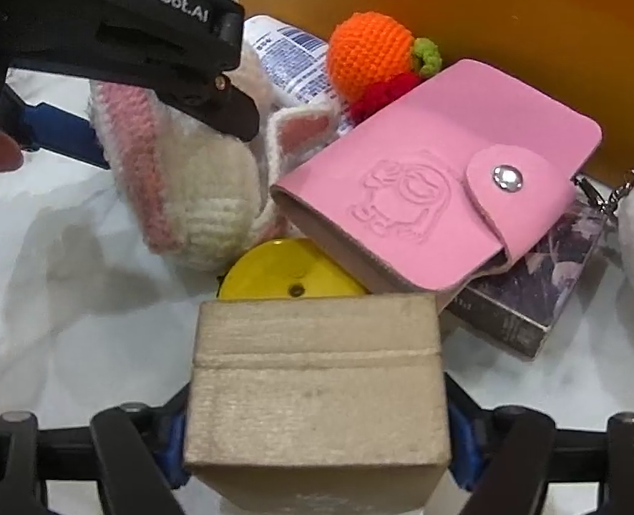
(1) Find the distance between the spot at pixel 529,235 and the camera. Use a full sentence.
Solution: Judging by eye, the spot at pixel 529,235 is 5.2 inches from the camera.
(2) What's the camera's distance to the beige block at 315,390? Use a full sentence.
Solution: Along the camera's viewing axis, the beige block at 315,390 is 3.8 inches out.
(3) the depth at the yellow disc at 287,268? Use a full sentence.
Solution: Seen from the camera, the yellow disc at 287,268 lies at a depth of 6.0 inches.
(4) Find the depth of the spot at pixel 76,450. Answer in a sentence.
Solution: The camera's distance to the spot at pixel 76,450 comes out to 3.2 inches.
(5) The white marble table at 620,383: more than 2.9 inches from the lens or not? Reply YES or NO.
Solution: YES.
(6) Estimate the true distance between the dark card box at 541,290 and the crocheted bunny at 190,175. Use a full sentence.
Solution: The direct distance between the dark card box at 541,290 and the crocheted bunny at 190,175 works out to 4.3 inches.
